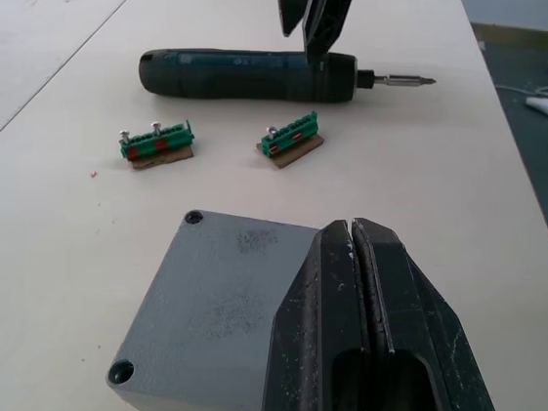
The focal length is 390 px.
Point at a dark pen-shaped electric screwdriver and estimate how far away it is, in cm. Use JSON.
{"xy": [170, 72], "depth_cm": 26.8}
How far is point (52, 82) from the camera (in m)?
0.29
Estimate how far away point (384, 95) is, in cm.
30.2
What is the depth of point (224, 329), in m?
0.12
